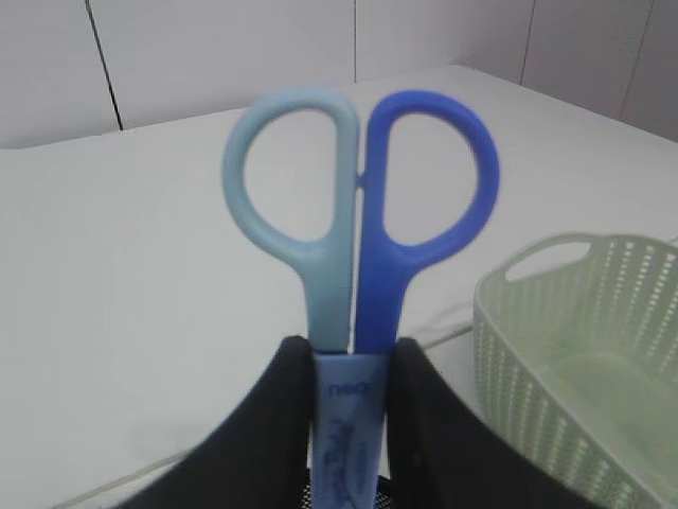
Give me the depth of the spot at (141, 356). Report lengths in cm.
38.9 cm
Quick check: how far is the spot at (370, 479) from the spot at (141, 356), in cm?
31.2 cm
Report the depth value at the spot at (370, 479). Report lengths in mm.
119 mm
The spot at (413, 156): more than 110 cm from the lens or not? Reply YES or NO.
NO
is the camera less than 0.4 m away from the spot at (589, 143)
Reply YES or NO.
NO
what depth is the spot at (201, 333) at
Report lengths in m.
0.408 m
